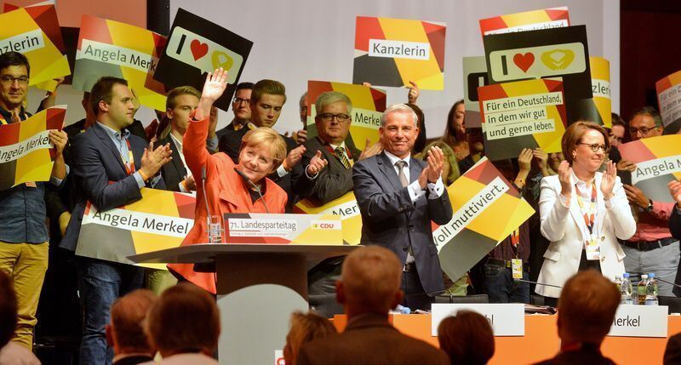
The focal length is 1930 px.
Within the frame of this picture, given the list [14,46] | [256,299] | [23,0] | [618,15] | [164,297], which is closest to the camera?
[164,297]

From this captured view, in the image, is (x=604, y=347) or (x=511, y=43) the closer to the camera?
(x=604, y=347)

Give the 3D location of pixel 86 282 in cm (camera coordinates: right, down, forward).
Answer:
(-139, 54, 1055)

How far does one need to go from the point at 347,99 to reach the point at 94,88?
5.29 ft

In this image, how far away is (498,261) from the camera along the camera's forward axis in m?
12.5

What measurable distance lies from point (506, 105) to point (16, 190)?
3.48 meters

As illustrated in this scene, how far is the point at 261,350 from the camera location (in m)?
7.93

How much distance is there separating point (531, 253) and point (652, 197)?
3.55ft

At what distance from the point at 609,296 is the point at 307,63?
10.7m

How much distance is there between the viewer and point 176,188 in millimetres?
11695

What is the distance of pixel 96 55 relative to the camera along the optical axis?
12070mm

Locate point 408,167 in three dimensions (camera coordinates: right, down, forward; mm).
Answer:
(362, -82, 10336)

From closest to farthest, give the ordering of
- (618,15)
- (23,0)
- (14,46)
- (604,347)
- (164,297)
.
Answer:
1. (164,297)
2. (604,347)
3. (14,46)
4. (23,0)
5. (618,15)

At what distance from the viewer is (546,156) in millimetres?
12898

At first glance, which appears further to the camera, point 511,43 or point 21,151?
point 511,43

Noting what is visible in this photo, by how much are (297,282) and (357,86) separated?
4.75 m

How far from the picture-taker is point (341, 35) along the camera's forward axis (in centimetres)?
1642

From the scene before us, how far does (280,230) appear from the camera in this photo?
26.2ft

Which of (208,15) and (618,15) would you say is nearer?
(208,15)

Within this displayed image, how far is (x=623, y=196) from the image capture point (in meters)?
10.9

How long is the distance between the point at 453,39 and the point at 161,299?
478 inches

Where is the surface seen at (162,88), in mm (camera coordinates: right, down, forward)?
(-1153, -611, 12477)

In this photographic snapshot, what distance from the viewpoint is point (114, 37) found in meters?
12.2
